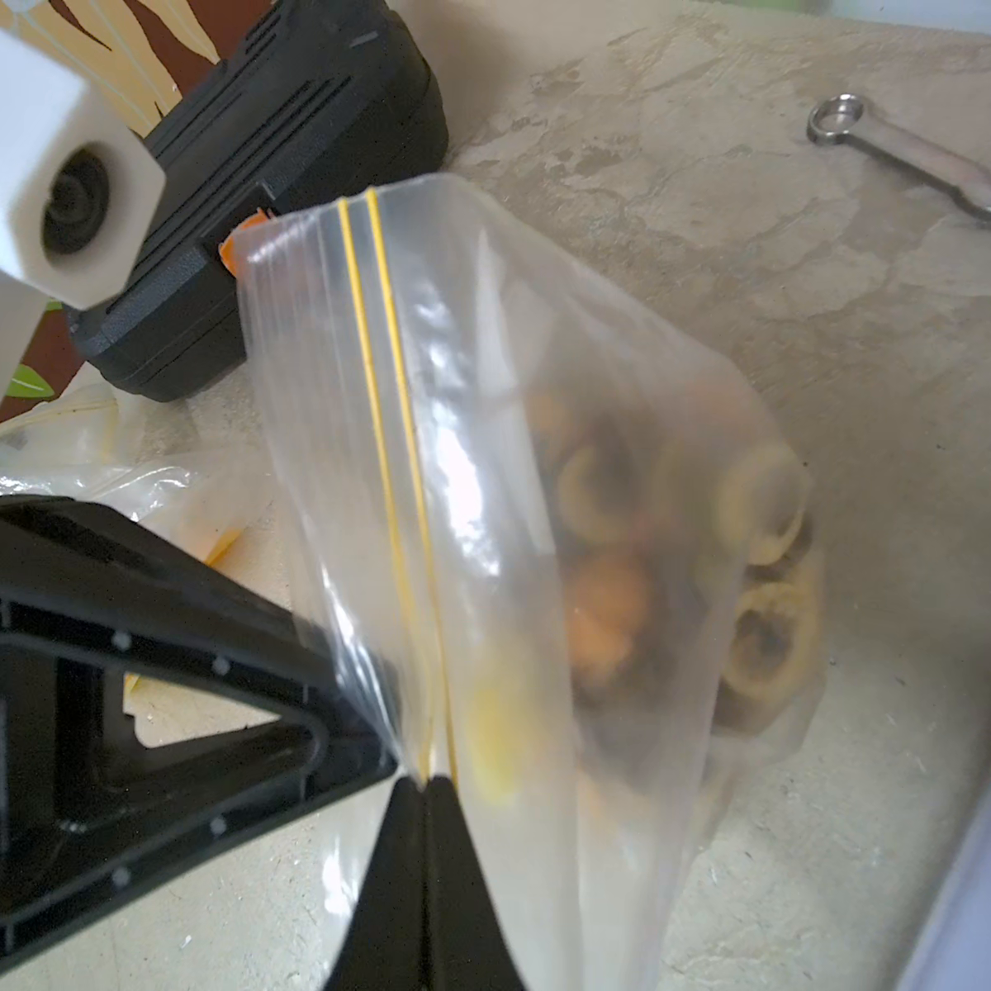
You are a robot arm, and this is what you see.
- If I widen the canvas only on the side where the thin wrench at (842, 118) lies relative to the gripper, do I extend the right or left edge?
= right
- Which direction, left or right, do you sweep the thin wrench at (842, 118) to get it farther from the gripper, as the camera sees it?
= right
